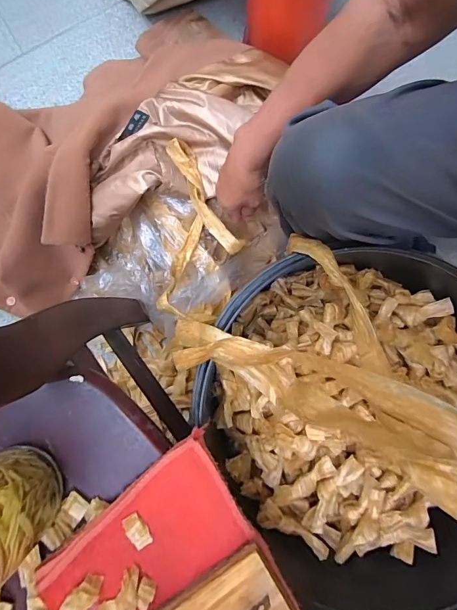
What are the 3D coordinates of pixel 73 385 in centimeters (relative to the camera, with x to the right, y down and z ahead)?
(-12.6, 5.9, 32.6)

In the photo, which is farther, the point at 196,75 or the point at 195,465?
the point at 196,75

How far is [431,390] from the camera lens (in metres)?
0.432

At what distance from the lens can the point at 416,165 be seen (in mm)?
275

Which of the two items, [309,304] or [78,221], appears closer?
[309,304]

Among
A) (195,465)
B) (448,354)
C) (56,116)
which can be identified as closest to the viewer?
(195,465)

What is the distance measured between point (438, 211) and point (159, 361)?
0.560 m

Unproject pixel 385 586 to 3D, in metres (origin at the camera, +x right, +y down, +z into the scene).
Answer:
(0.149, 0.256, 0.421)

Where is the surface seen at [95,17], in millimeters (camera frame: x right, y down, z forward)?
(-306, -660, 748)

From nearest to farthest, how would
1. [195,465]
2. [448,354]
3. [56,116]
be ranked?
1. [195,465]
2. [448,354]
3. [56,116]

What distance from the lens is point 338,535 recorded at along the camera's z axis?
1.519 feet

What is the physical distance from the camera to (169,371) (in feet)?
2.415

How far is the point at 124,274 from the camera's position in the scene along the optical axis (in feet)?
2.039

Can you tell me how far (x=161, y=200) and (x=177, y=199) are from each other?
26 mm

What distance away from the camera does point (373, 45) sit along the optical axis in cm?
31.7

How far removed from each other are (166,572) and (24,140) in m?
0.760

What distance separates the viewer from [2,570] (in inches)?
10.37

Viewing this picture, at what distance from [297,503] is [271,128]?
414mm

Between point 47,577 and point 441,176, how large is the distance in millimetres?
413

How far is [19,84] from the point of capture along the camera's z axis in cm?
75.0

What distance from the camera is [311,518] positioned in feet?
1.469

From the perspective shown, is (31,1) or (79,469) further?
(31,1)

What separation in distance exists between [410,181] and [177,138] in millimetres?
396
